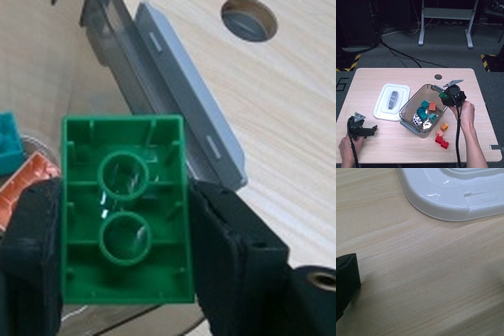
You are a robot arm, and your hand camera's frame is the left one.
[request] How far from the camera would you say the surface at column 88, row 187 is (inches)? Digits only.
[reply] 3.7
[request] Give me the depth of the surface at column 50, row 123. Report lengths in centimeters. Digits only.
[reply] 27.0
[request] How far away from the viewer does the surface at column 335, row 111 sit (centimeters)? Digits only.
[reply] 35.2
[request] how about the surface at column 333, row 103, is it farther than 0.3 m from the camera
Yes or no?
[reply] Yes.
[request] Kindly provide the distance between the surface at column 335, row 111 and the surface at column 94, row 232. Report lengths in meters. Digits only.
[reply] 0.301
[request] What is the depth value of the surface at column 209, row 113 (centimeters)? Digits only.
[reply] 16.6
